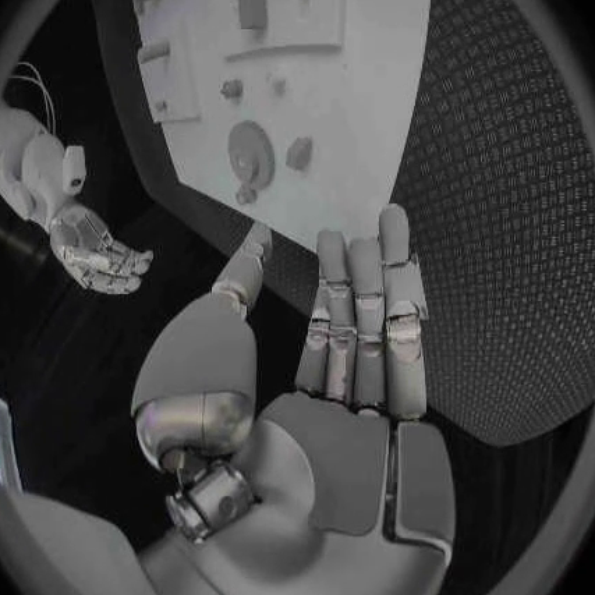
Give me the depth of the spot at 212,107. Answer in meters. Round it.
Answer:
Close to 0.15 m.
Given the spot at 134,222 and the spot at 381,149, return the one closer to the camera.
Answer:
The spot at 381,149, I think.
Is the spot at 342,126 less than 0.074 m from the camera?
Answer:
no
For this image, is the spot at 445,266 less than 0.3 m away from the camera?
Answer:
yes
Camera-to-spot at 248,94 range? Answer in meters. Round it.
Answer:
The spot at 248,94 sits about 0.13 m away.
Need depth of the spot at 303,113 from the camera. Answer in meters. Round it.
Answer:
That's 0.12 m.
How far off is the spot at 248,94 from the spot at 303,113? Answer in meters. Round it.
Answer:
Approximately 0.06 m.
